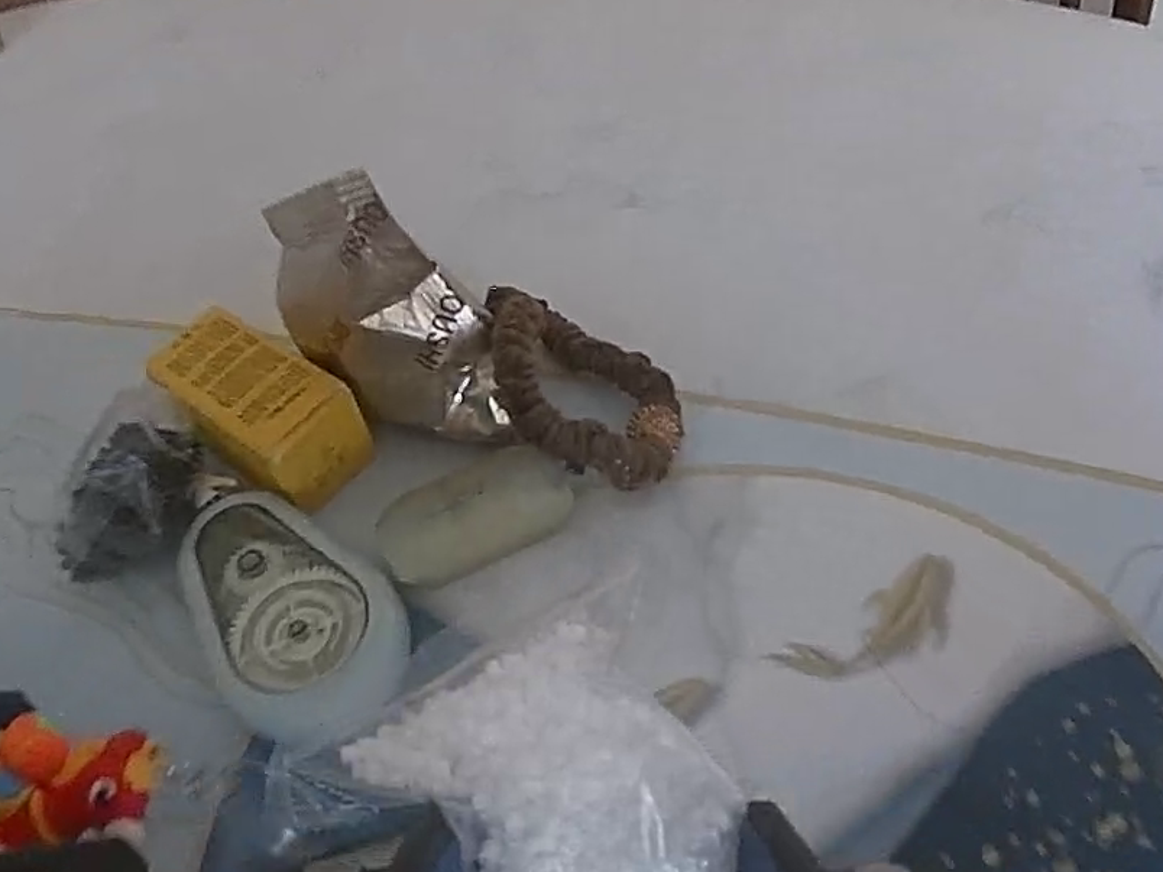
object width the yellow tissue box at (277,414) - 3.6 centimetres
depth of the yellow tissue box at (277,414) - 28.3 centimetres
